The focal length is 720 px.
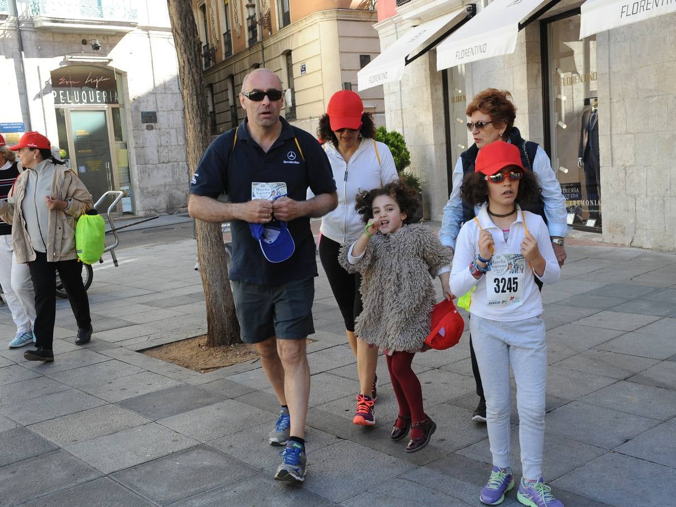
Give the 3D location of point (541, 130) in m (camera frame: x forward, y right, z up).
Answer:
(11.51, 3.26, 1.98)

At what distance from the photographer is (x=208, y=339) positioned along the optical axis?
20.0ft

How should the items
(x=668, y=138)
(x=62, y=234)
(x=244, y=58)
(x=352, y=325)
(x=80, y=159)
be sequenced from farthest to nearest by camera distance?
(x=244, y=58) → (x=80, y=159) → (x=668, y=138) → (x=62, y=234) → (x=352, y=325)

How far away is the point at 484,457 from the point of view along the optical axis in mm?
3592

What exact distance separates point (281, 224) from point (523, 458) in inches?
61.6

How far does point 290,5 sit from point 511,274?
2371 centimetres

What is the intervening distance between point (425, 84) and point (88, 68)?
1292 centimetres

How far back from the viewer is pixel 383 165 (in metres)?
4.32

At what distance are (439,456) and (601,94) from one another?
743cm

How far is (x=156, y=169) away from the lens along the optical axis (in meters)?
23.5

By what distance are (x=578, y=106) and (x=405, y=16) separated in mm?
4613

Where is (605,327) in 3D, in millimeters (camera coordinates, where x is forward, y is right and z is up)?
(5864, 2188, -602)

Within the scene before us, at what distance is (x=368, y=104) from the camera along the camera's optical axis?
75.7 ft

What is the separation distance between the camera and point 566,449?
359 cm

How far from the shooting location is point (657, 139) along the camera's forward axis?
889 cm

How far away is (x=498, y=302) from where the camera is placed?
10.2ft

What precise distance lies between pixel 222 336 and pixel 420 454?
2.75 m

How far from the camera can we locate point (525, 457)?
3.03m

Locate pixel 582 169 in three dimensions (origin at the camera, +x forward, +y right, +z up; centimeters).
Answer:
(1091, 372, 127)

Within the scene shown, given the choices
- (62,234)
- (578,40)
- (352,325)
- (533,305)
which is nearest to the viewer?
(533,305)

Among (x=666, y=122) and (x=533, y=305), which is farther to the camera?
(x=666, y=122)

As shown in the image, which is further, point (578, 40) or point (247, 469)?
point (578, 40)
